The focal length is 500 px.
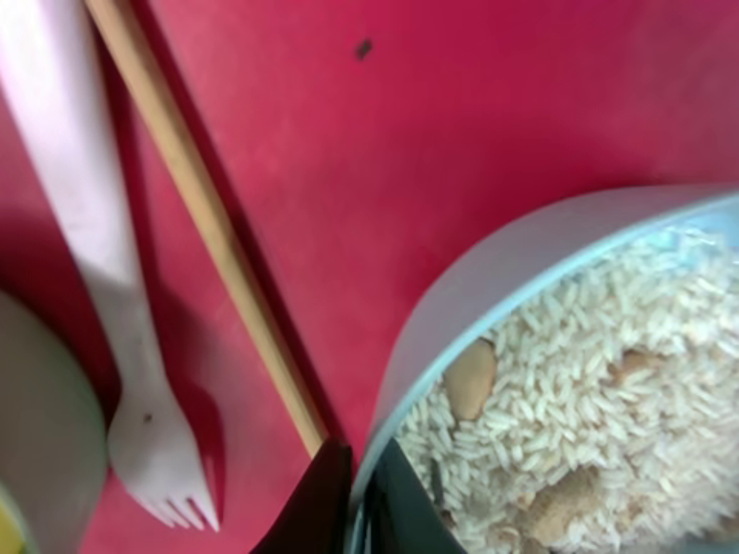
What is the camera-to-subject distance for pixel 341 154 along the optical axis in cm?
11.1

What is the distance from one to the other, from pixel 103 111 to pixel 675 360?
0.149 metres

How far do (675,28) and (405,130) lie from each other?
55mm

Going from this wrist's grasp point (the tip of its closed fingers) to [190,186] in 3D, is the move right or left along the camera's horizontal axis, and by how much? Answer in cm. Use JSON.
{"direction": "left", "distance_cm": 3.8}

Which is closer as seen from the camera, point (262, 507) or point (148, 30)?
point (148, 30)

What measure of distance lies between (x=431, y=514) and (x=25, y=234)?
0.399 feet

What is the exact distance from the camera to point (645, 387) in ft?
0.423

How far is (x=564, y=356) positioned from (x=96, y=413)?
0.127 metres

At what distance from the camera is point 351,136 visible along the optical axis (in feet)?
0.359

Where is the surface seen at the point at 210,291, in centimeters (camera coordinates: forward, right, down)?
(12.7, -4.1, 0.4)

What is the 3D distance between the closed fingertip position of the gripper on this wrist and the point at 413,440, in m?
0.036

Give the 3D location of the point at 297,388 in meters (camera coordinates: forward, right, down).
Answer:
(0.131, -0.019, 0.029)

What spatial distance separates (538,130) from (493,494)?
9.6cm

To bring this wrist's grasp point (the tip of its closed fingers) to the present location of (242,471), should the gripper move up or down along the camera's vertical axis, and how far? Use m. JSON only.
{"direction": "down", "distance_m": 0.024}

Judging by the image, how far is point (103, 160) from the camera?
0.112 meters

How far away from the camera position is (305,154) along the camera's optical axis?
11.2 centimetres

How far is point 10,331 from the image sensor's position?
0.377 ft

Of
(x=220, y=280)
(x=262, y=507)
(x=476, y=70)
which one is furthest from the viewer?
(x=262, y=507)

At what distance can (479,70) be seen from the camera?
0.336 ft

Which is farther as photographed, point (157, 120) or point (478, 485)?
point (478, 485)

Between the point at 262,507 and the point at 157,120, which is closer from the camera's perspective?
the point at 157,120

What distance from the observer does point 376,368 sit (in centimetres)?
13.2

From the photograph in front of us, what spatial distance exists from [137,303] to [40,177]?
37 mm

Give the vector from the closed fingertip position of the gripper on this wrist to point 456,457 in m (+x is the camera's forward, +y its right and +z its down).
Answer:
(0.037, 0.025, 0.013)

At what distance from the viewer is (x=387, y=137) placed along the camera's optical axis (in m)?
0.109

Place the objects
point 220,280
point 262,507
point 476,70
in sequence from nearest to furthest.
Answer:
point 476,70 < point 220,280 < point 262,507

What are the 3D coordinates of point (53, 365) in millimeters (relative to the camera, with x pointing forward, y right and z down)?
(123, -79, 22)
